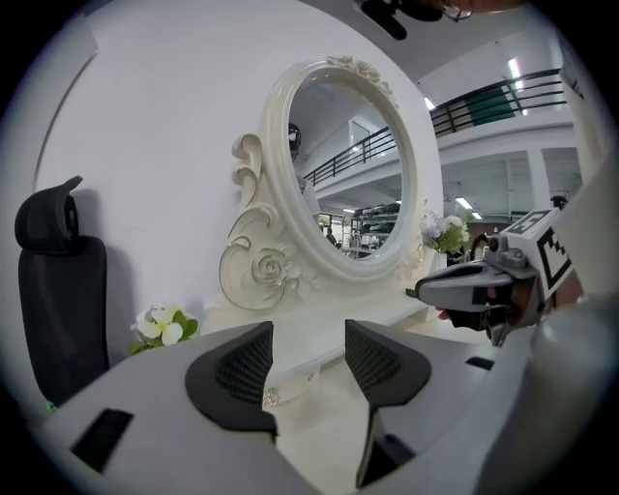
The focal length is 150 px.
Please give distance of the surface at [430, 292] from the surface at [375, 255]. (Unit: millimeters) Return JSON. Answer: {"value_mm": 278}
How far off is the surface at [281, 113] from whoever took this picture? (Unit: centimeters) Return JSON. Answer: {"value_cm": 21.6}
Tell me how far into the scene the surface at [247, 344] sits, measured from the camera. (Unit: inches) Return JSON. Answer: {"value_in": 2.6}
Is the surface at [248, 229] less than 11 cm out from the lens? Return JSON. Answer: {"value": false}
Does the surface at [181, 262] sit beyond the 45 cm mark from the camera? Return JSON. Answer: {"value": false}
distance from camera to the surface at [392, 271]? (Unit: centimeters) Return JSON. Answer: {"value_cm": 39.4}
